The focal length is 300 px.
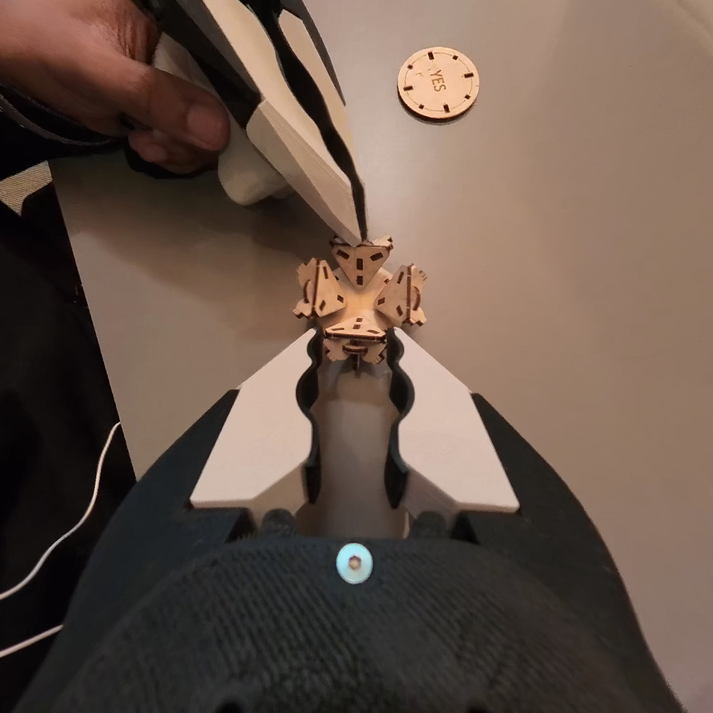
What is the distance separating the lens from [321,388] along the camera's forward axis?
0.570ft

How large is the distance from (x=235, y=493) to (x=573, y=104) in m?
0.29

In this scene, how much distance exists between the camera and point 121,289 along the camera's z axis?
184 millimetres

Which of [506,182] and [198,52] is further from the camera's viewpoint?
[506,182]

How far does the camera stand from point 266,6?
0.13m

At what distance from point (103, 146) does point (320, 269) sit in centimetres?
17.5

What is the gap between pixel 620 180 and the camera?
0.19 meters

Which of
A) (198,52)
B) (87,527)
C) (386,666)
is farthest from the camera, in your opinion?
(87,527)

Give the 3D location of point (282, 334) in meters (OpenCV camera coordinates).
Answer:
(-0.044, -0.013, 0.179)

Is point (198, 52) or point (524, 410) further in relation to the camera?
point (524, 410)

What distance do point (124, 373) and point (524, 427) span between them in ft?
0.77

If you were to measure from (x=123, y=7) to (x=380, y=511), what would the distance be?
261 mm

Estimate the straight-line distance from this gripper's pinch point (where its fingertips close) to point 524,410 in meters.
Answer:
0.11

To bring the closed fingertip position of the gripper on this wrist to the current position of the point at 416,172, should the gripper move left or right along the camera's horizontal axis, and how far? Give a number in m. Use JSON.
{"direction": "right", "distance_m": 0.038}

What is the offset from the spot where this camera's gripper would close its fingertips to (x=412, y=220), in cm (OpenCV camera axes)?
(3.5, -7.1, 3.4)

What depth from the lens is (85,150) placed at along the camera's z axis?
190mm

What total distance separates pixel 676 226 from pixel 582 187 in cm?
6.0

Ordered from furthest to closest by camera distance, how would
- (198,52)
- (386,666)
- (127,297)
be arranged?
(127,297), (198,52), (386,666)

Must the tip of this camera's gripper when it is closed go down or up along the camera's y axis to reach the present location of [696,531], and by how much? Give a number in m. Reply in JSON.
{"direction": "down", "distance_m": 0.108}

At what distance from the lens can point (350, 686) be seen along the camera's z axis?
0.125 feet

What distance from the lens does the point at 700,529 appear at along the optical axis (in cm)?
16.0

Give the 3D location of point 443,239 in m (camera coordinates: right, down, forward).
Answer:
(0.054, -0.072, 0.185)

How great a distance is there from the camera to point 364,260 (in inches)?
6.13

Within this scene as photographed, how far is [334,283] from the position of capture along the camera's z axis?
0.16 m

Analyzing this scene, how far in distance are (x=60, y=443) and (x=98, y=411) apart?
2.2cm

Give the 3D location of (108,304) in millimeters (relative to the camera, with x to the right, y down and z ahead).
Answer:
(-151, -32, 182)
